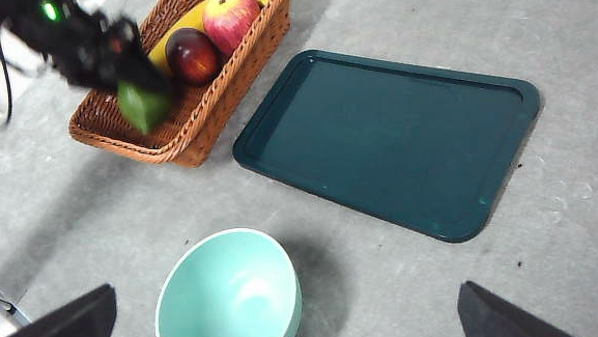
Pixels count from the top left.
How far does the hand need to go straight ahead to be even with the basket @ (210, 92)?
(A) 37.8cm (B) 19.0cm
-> (A) 37.8cm
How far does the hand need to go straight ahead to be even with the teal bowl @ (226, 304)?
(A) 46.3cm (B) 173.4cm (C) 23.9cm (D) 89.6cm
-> (C) 23.9cm
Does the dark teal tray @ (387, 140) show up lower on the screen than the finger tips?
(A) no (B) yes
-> (A) no
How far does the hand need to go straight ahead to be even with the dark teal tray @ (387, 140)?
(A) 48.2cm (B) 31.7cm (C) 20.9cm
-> (B) 31.7cm
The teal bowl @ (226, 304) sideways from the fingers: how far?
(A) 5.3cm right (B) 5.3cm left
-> (B) 5.3cm left
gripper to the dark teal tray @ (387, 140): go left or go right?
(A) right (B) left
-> (A) right
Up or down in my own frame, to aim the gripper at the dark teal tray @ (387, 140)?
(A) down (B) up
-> (A) down
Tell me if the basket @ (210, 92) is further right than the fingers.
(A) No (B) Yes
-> (A) No
